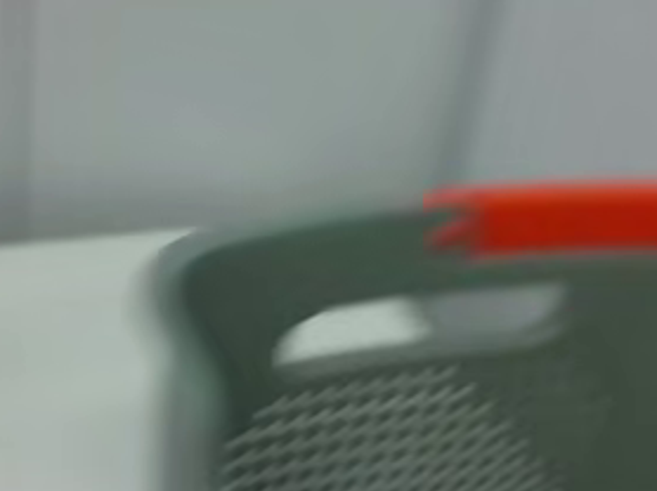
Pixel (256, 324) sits 45.7cm from the camera.
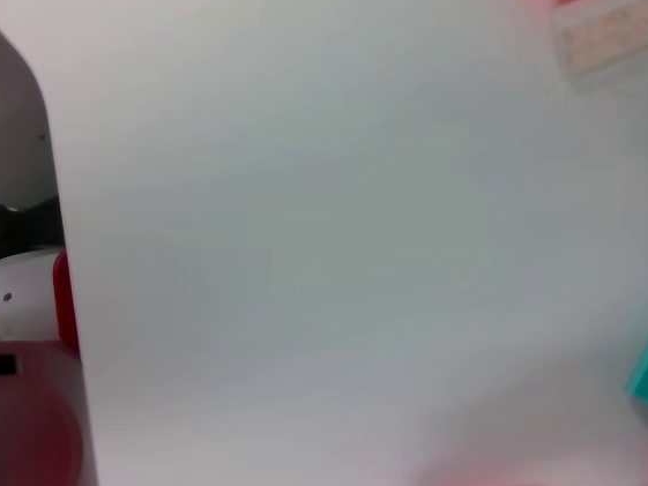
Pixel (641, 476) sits 18.4cm from the camera.
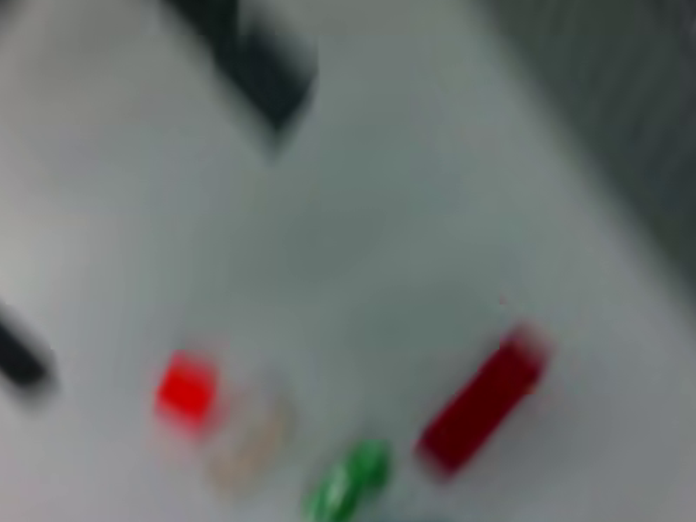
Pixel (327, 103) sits 29.9cm from the camera.
